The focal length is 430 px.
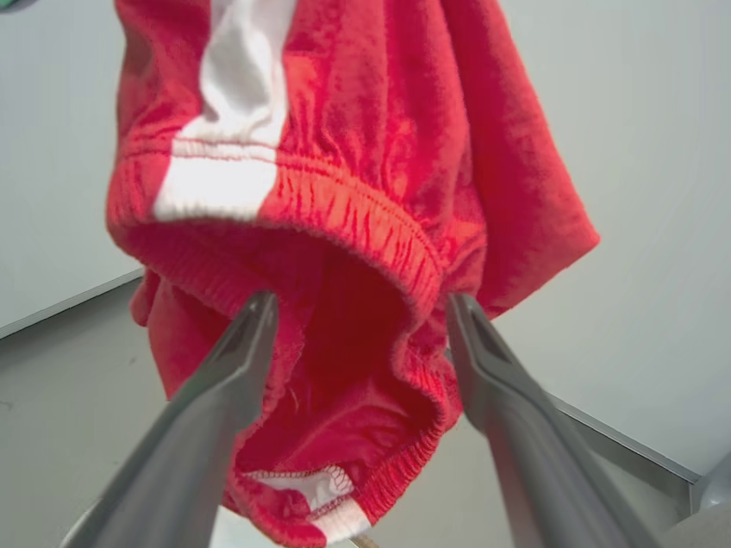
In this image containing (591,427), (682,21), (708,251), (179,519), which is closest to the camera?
(179,519)

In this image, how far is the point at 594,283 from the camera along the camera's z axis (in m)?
0.586

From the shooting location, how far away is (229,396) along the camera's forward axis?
0.078m

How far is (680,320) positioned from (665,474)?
30.0 centimetres

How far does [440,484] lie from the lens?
1.991ft

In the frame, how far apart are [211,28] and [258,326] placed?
0.068 m

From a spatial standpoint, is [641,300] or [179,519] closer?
[179,519]

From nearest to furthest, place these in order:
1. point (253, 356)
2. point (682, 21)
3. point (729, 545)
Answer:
point (253, 356) → point (729, 545) → point (682, 21)

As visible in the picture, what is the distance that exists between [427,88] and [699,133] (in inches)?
20.04

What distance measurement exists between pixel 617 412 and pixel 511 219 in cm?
64.2

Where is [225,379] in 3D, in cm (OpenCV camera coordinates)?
(-2.7, 2.0, 8.0)

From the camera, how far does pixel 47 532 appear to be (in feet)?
1.484

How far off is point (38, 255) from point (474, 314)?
664 mm

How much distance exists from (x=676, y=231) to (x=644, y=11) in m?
0.249

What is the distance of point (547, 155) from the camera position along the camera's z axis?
0.125 m

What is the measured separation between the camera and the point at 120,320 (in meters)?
0.726

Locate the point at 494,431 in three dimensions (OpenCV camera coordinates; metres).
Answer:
(0.024, 0.029, 0.079)

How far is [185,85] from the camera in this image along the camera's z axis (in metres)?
0.092

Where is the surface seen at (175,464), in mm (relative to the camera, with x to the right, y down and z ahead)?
(-29, 30, 64)

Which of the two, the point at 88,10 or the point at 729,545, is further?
the point at 88,10

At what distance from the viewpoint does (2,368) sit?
602 millimetres

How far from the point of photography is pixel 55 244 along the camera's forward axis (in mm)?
574

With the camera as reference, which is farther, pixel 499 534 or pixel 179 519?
pixel 499 534
